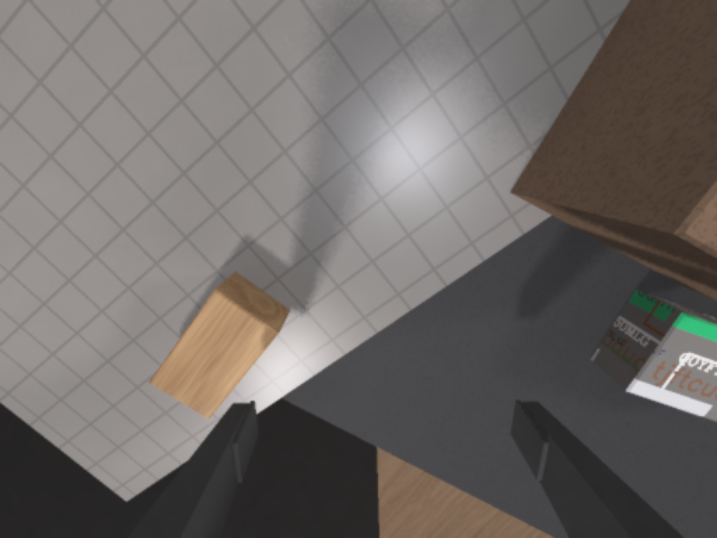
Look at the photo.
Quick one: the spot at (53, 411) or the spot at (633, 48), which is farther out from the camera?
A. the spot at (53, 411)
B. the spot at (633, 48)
A
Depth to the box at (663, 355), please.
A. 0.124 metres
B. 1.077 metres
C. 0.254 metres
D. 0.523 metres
A
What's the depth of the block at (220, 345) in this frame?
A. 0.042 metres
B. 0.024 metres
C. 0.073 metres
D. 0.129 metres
D
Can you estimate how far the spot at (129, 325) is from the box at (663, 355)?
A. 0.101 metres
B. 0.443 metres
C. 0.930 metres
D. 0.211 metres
D
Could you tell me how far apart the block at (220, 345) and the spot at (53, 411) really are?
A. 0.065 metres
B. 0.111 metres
B
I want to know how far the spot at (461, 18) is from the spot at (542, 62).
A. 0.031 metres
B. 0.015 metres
A
